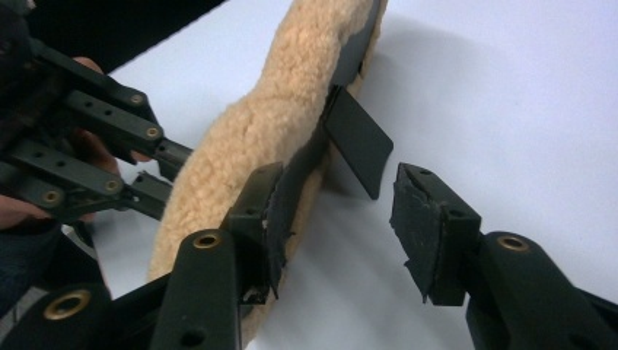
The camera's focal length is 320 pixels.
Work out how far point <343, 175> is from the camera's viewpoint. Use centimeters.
23.8
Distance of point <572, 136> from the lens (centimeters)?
21.0
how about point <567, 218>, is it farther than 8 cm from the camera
Yes
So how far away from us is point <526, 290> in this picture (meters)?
0.056
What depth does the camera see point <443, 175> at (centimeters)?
21.8
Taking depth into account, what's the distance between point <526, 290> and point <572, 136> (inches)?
8.4
